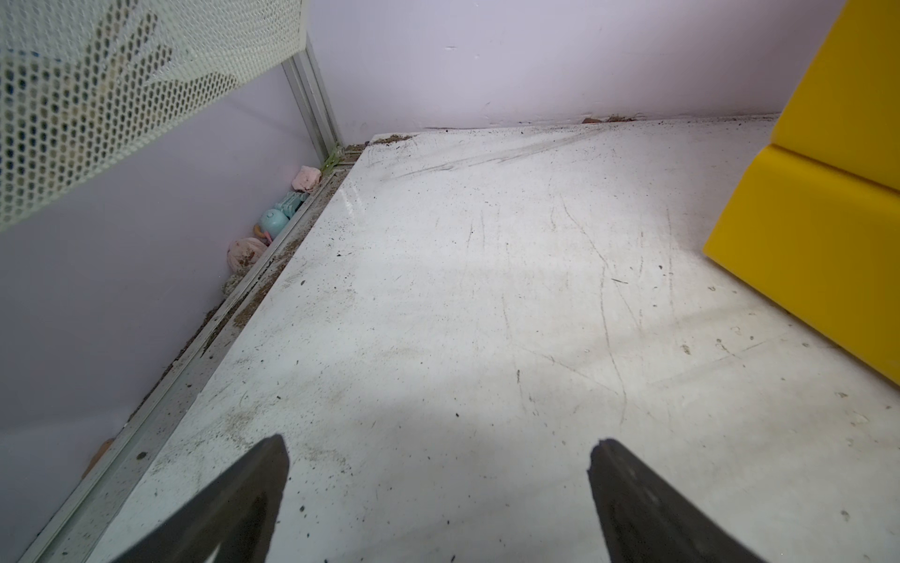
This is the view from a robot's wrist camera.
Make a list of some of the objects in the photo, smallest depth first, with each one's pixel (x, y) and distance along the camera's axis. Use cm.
pink crumpled paper: [242, 253]; 33.6 cm
light blue ball: [273, 221]; 35.7 cm
pink crumpled paper: [308, 178]; 41.7 cm

